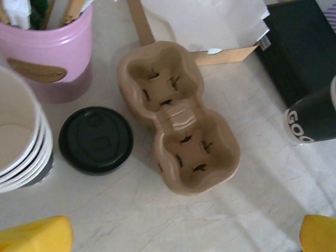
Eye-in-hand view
Prompt: How much distance separates the camera from the black lids located at (x=95, y=140)?
Response: 28 centimeters

Prompt: In this picture, how far from the camera is the marbled table located at (x=147, y=231)?
Response: 34 centimeters

Prompt: Is the width of the black lids located at (x=95, y=140) above 20 centimeters?
Response: no

Prompt: Checking: how far is the moulded pulp carrier located at (x=178, y=117) from my camera right now?
Response: 31 centimeters

